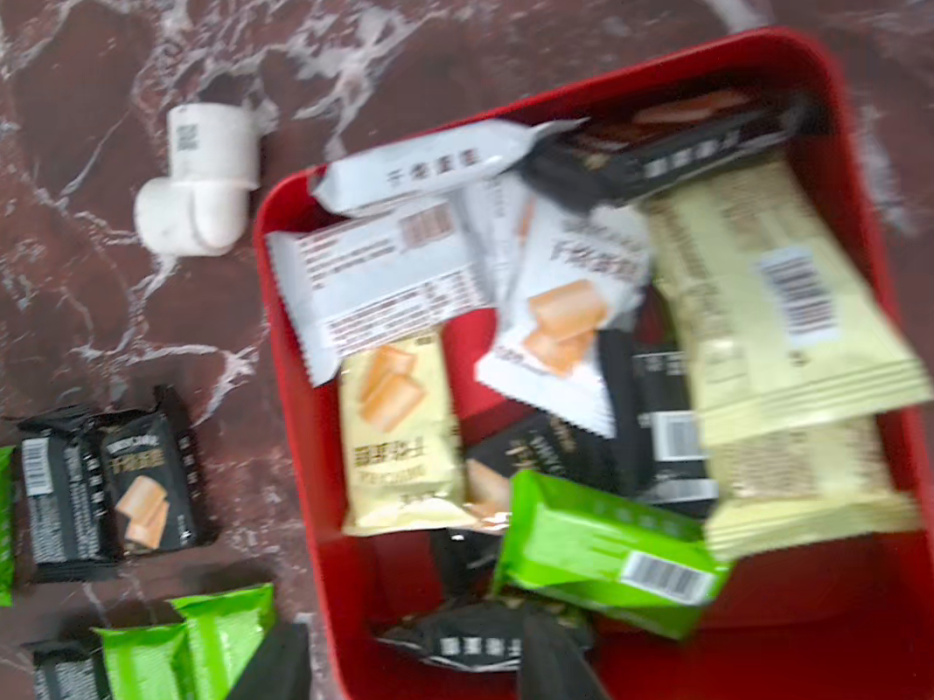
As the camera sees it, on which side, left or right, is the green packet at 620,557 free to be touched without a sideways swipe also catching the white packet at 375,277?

right

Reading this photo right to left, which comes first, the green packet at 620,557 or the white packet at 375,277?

the green packet

